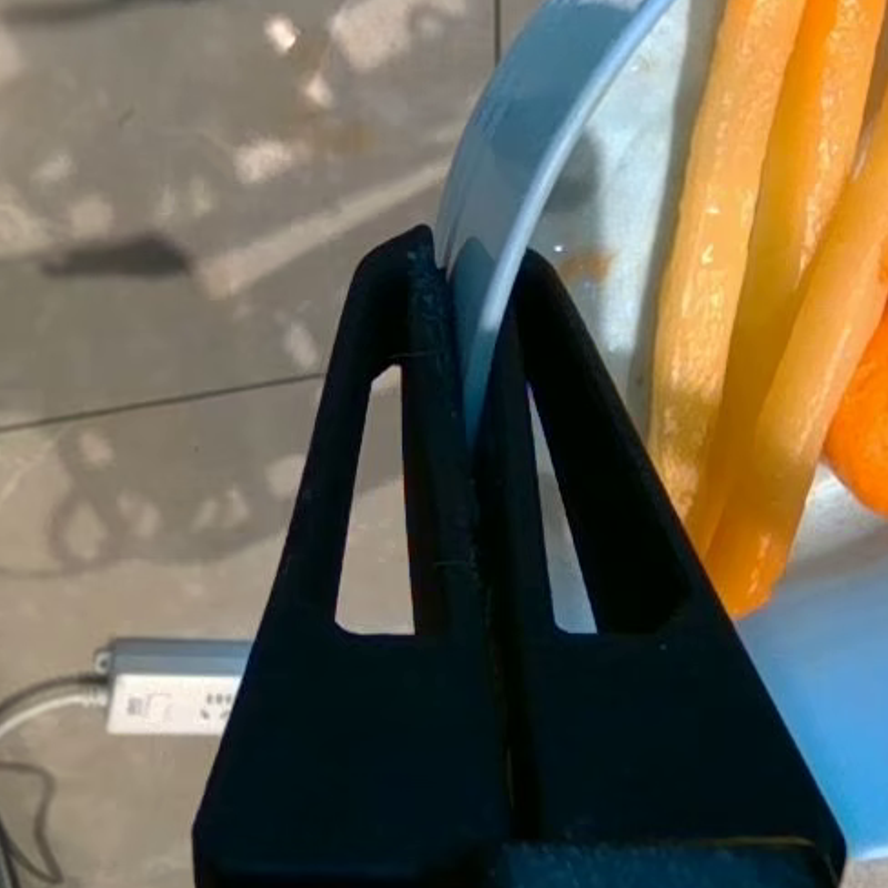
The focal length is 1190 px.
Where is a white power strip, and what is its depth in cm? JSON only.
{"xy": [175, 676], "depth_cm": 77.6}
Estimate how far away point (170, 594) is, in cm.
76.6
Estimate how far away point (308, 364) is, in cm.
69.6
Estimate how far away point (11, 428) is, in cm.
68.1
